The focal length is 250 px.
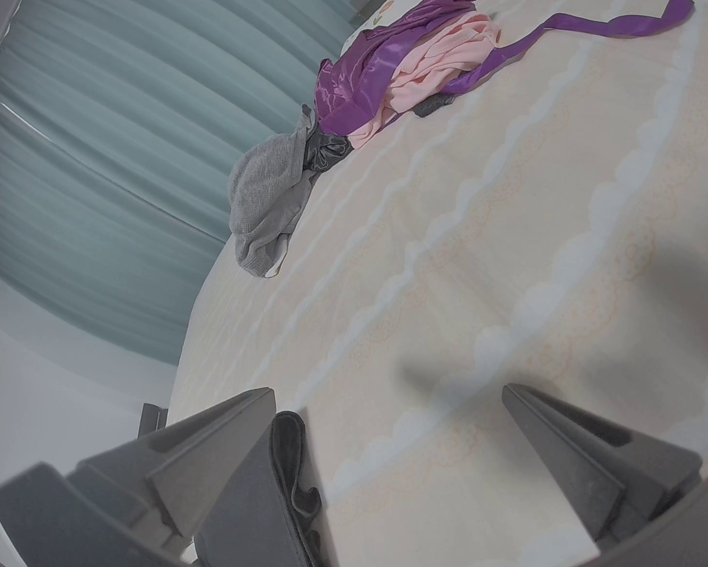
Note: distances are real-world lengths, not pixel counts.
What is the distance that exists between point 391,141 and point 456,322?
0.733 ft

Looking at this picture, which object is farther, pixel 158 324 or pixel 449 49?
pixel 158 324

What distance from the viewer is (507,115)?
13.4 centimetres

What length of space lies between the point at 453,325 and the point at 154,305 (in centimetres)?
238.6

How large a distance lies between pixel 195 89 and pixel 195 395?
1.461 m

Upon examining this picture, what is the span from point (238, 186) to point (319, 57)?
1.272 metres

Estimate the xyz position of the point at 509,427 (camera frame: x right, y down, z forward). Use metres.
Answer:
(0.059, 0.057, 0.079)

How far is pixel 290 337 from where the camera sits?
0.807 ft

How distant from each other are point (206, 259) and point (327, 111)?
1706 millimetres

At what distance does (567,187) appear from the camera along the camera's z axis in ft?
0.295

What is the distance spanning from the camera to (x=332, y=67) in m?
0.299

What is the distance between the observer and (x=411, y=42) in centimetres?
19.9

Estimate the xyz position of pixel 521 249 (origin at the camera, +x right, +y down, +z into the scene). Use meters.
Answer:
(0.078, -0.015, 0.101)

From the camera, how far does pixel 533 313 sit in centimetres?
8.8

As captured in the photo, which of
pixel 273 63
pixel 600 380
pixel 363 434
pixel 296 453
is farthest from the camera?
pixel 273 63

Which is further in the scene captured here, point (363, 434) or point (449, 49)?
point (449, 49)

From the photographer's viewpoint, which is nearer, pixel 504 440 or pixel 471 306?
pixel 504 440

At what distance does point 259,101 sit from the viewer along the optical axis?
1.153m

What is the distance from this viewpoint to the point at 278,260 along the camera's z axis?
1.183 feet

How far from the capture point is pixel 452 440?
0.095 m

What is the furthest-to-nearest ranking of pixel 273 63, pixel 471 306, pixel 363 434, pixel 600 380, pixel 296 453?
pixel 273 63, pixel 296 453, pixel 363 434, pixel 471 306, pixel 600 380

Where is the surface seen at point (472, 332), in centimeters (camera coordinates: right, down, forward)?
(5.5, 2.3, 10.8)
